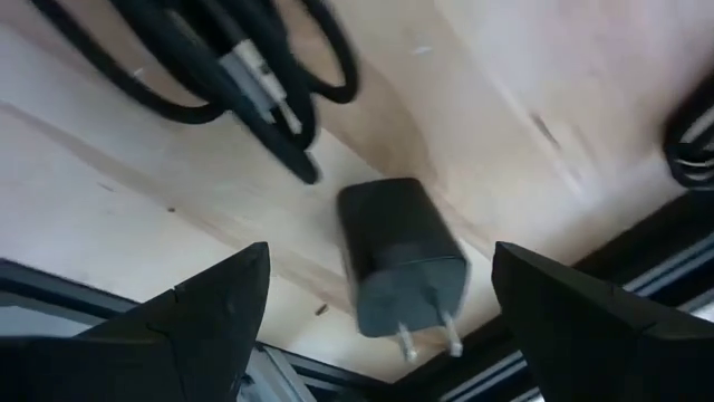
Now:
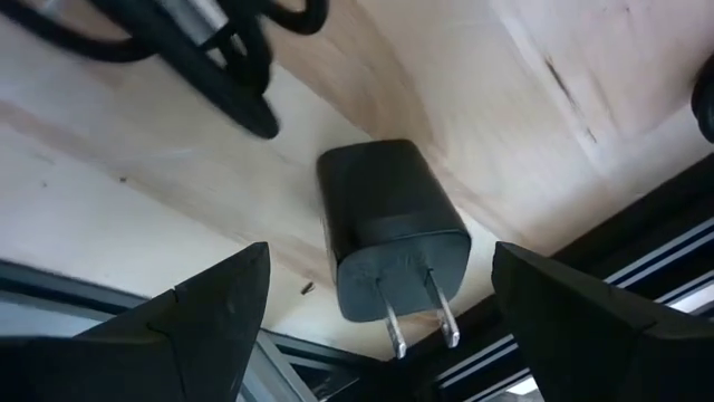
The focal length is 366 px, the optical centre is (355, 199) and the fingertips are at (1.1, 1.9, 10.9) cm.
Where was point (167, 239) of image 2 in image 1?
[202, 262]
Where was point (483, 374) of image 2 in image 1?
[490, 394]
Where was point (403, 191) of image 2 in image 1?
[410, 222]
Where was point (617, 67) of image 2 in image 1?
[594, 118]
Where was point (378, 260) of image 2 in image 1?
[390, 282]
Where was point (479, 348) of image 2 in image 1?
[485, 367]
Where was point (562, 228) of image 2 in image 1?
[554, 254]
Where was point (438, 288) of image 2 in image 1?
[444, 308]
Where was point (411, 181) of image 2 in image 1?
[417, 213]
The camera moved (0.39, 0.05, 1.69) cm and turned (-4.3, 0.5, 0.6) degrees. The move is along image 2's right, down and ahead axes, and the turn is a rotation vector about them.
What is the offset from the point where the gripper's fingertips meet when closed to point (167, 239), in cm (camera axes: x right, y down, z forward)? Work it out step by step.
In image 1: (202, 262)
Lens distortion: small
With the camera's turn undone = (202, 262) rotated by (4.3, -0.5, -0.6) degrees = (200, 236)
Disparity in x = 200 − 167 = 33 px
Pixels from centre = 200 − 355 = -155 px
Depth = (focal length × move right − pixels from centre × move ahead) ÷ disparity = (366 × 0.39 − (-155) × 1.69) ÷ 33 = (142.74 − (-261.95)) ÷ 33 = 404.69 ÷ 33 = 12.3 cm
Right of the camera = (x − centre x) × depth ÷ focal length = (167 − 355) × 12.3 ÷ 366 = -6.3 cm
Down from the camera = (y − centre y) × depth ÷ focal length = (239 − 199) × 12.3 ÷ 366 = 1.3 cm
Offset = (right, down, depth) − fingertips = (-6.3, 1.3, 12.3) − (1.1, 1.9, 10.9) = (-7.4, -0.6, 1.4) cm
Is that point where the fingertips would close? no
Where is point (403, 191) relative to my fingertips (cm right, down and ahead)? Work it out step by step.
In image 1: (410, 222)
Lens distortion: small
With the camera's turn undone = (410, 222) rotated by (4.3, -0.5, -0.6) degrees = (407, 194)
Disparity in x = 407 − 403 = 4 px, too small to triangulate
Depth by eye ≈ 9.1 cm
Right of the camera = (x − centre x) × depth ÷ focal length = (403 − 355) × 9.1 ÷ 366 = 1.2 cm
Down from the camera = (y − centre y) × depth ÷ focal length = (191 − 199) × 9.1 ÷ 366 = -0.2 cm
Offset = (right, down, depth) − fingertips = (1.2, -0.2, 9.1) − (1.1, 1.9, 10.9) = (0.1, -2.1, -1.8) cm
Is that point where the fingertips would close? no
